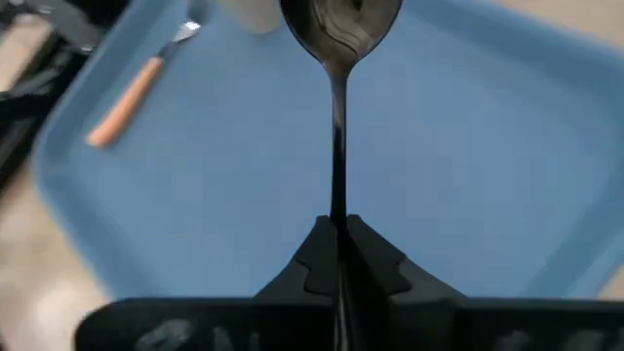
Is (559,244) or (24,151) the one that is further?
(24,151)

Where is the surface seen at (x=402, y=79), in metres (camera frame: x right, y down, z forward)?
(0.067, -0.068, 0.231)

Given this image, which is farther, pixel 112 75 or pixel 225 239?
pixel 112 75

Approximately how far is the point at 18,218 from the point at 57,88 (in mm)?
150

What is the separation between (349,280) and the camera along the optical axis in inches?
3.46

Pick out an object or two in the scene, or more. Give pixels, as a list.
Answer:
- dark spoon (339,107)

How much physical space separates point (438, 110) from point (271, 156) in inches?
5.08

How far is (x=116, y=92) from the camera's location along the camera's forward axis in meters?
0.32

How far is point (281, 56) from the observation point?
268 millimetres

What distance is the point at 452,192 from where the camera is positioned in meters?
0.21

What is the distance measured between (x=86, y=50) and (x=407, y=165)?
1.115ft

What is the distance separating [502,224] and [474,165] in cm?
4.1

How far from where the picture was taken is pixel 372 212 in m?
0.22

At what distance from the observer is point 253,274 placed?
241 mm

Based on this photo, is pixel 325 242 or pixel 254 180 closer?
pixel 325 242

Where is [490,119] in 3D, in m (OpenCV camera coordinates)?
(0.119, -0.035, 0.207)

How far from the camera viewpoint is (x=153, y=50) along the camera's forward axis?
1.045ft

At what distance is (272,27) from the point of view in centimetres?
26.9
